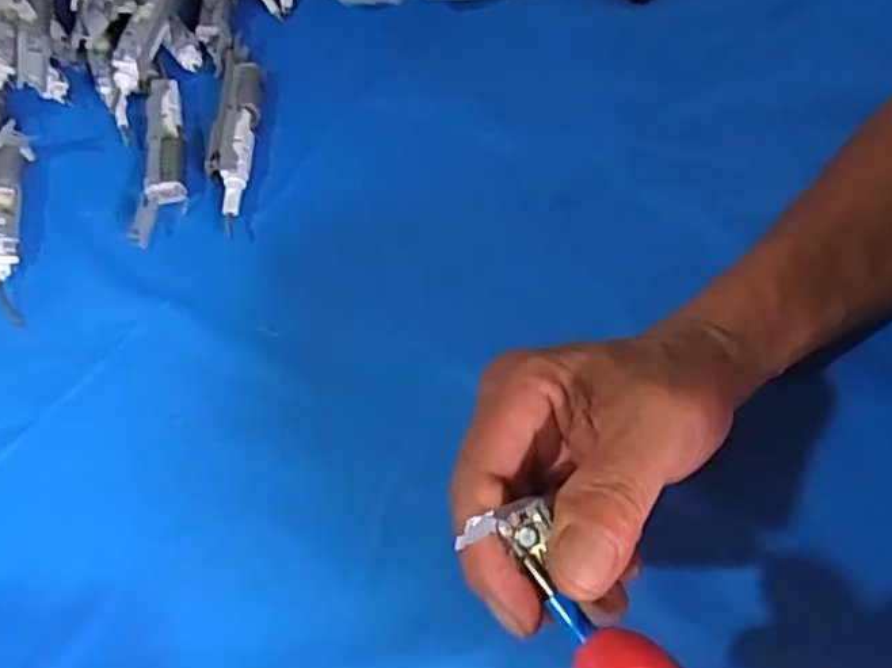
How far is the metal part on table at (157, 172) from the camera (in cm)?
43.0
